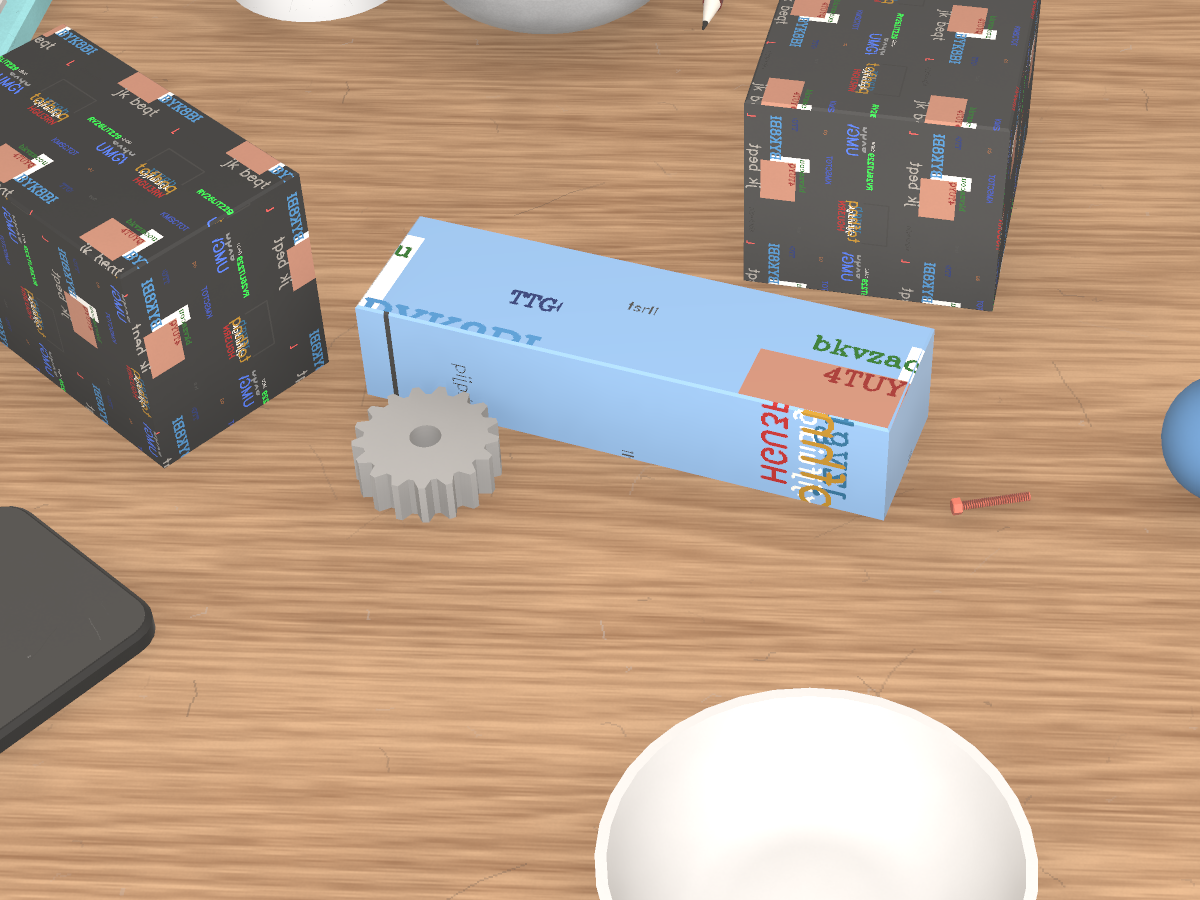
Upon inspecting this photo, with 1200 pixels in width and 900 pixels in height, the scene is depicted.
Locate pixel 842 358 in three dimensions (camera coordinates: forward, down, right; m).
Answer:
(0.719, -0.028, 0.073)

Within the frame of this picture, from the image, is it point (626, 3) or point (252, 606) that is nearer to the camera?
point (252, 606)

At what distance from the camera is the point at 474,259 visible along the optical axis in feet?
2.49

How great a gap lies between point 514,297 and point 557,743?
0.505 ft

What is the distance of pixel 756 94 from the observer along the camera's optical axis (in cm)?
75.6

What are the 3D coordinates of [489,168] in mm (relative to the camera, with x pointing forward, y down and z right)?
(857, -102, -40)

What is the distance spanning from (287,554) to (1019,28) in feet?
0.96

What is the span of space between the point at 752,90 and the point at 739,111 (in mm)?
119

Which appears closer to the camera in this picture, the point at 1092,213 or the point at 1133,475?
the point at 1133,475

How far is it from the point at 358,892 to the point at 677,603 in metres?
0.13

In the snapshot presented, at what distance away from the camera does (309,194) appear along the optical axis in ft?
2.79

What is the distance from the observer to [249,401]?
0.76m

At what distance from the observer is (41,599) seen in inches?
27.60

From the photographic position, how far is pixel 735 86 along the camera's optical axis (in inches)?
34.96

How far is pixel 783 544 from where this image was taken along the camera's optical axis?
71.7 cm

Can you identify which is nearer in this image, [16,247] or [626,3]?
[16,247]

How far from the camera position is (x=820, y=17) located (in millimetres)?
786
